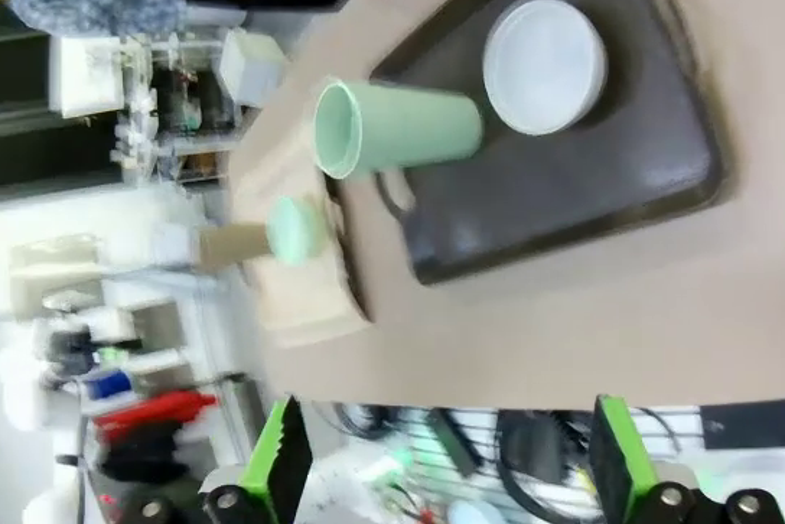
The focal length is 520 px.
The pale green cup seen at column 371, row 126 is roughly three inches across.
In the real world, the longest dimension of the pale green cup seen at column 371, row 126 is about seven inches.
